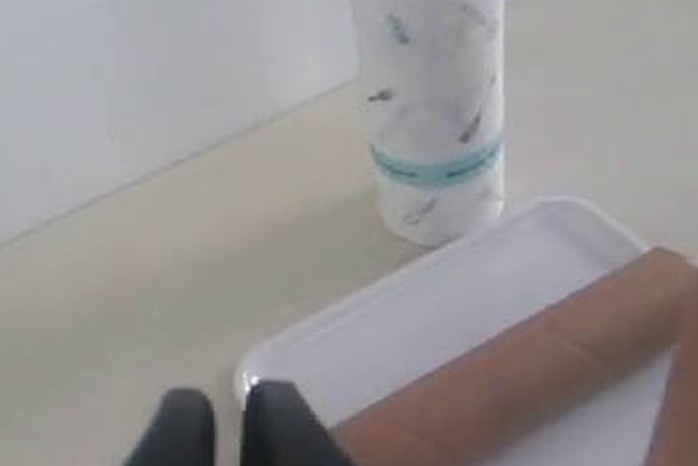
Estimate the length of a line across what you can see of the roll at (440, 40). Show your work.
Actual size ≈ 7.8 cm
Endpoints: (356, 40), (502, 40)
Size in pixels = 502 - 356 = 146 px
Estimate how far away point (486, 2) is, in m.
0.505
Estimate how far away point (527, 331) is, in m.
0.518
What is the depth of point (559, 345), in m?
0.506
